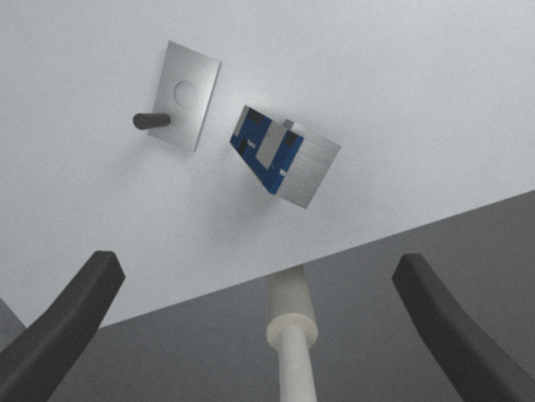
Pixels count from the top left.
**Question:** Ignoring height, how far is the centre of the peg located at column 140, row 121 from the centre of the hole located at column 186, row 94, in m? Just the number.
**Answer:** 0.044

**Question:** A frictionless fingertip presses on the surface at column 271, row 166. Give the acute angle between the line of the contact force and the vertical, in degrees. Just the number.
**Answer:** 68

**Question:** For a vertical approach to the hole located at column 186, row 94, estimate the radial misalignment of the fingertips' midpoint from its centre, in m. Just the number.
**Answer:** 0.126

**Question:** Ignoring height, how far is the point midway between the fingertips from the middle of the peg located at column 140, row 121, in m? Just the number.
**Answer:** 0.140

